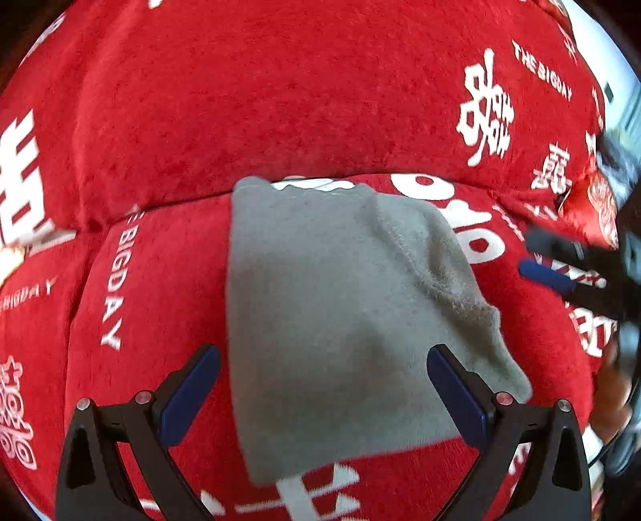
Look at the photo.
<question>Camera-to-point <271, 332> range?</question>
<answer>6.6 in</answer>
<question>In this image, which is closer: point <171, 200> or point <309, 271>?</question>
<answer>point <309, 271></answer>
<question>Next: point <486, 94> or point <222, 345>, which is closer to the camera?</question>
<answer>point <222, 345></answer>
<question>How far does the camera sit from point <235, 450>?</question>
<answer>5.6 in</answer>
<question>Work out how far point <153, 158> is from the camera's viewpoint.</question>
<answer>8.8 in</answer>
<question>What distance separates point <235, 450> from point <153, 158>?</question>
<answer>12.2 in</answer>
